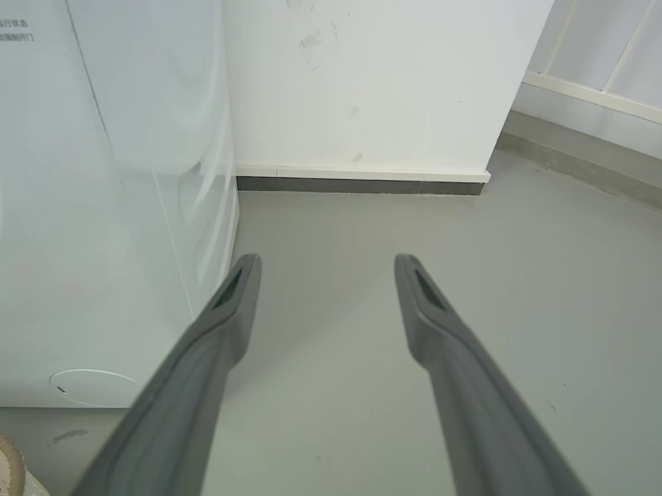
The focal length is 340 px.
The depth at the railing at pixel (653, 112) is 110 cm.
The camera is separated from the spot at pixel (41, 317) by 31 cm.
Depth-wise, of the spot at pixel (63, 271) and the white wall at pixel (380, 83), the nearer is the spot at pixel (63, 271).
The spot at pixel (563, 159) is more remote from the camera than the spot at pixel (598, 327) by 48 cm.
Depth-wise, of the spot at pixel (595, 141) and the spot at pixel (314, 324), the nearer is the spot at pixel (314, 324).
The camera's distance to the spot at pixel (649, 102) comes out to 111 cm.
